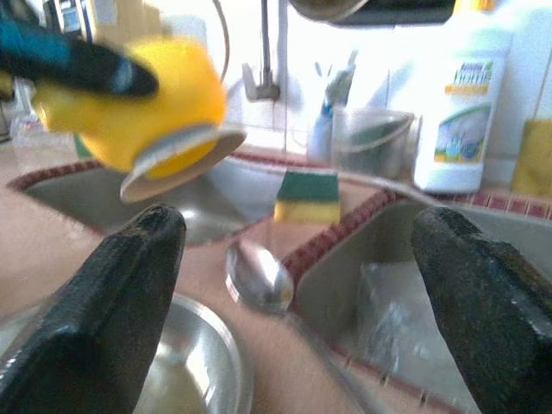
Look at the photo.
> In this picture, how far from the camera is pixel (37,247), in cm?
That's 31.7 centimetres.
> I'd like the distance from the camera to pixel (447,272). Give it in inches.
Roughly 3.2 inches.
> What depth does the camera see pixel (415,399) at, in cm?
About 16.6 centimetres from the camera.
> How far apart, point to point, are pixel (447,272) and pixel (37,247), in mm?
roughly 352 millimetres
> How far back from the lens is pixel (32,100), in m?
Roughly 0.172 metres from the viewpoint.
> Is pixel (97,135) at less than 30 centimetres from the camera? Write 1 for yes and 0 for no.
1
